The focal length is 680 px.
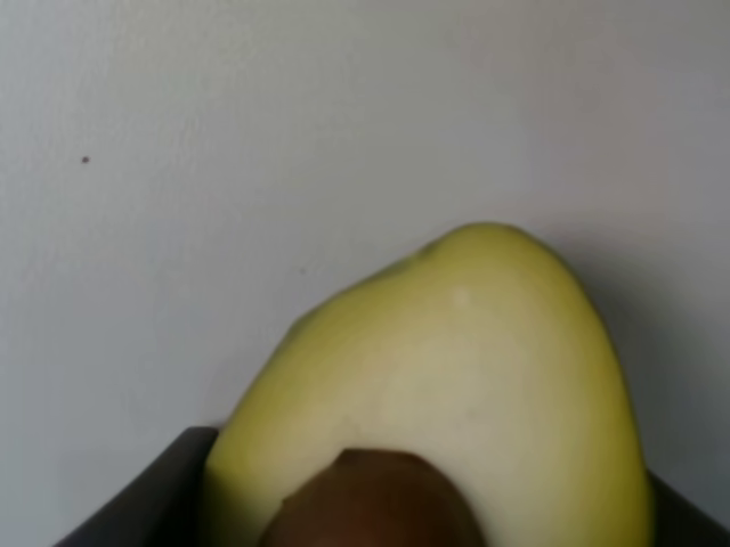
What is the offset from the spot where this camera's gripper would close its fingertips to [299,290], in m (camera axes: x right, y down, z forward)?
(-0.016, -0.028, 0.001)

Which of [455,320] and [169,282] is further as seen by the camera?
[169,282]

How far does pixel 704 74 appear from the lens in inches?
4.45

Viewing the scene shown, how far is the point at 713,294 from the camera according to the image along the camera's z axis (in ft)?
0.405

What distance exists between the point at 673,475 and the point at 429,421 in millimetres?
46

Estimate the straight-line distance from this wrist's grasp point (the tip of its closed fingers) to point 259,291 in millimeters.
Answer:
36

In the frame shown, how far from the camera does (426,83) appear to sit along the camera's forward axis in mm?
112

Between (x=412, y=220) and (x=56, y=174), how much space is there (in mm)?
59

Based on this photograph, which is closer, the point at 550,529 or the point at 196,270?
the point at 550,529

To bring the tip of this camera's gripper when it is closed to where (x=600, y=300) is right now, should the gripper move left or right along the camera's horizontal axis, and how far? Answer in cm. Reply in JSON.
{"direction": "right", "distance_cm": 3.8}

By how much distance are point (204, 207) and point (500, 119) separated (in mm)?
51

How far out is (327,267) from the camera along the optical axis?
0.120 meters

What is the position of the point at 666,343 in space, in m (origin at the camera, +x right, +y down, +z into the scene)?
(0.055, 0.012, 0.126)

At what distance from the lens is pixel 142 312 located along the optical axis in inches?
4.77

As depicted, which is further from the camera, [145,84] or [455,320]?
[145,84]

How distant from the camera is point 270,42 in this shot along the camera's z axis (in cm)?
10.9

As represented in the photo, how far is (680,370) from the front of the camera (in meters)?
0.127

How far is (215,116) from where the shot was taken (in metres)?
0.112

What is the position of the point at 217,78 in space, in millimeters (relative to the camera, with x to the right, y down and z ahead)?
(-23, -32, 110)

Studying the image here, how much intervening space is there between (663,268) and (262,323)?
71 mm

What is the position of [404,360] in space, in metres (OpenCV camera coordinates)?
(0.005, 0.011, 0.089)

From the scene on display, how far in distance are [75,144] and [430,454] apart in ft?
0.246

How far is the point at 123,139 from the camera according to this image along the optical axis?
0.113m

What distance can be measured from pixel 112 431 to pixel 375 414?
2.42 inches
